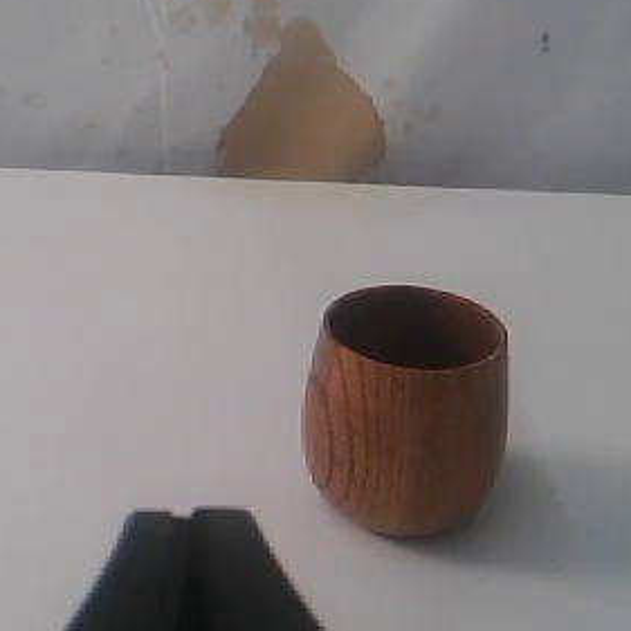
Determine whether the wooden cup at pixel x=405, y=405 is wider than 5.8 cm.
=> Yep.
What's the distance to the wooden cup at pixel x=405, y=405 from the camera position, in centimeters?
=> 38.1 cm.
